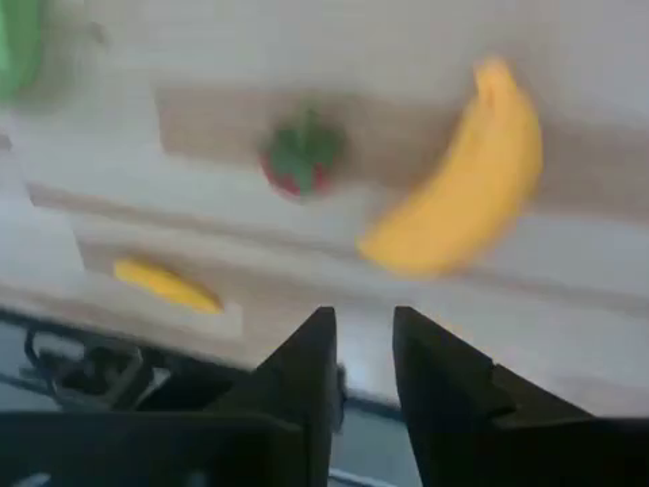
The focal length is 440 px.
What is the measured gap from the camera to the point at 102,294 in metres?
0.297

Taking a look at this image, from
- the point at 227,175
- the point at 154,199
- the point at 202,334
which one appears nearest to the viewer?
the point at 227,175

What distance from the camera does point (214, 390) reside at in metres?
0.318

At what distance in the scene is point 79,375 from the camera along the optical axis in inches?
11.13

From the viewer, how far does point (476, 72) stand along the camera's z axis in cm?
17.1

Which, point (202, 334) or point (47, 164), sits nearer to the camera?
point (47, 164)

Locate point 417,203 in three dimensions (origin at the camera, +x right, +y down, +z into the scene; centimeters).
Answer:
(3.7, -1.6, 17.8)

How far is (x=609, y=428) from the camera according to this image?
0.036 meters

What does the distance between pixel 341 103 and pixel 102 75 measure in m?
0.120

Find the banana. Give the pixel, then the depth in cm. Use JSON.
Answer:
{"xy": [457, 176], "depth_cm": 16.7}

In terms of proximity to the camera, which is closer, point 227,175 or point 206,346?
point 227,175

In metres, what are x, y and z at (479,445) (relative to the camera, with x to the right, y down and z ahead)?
(0.021, 0.028, 0.060)

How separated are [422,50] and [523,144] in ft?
0.178

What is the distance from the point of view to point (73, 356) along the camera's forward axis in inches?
12.21

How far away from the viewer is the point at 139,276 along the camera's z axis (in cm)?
26.4

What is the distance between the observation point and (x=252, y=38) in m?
0.187

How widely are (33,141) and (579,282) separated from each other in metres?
0.295

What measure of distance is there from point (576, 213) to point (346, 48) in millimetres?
120
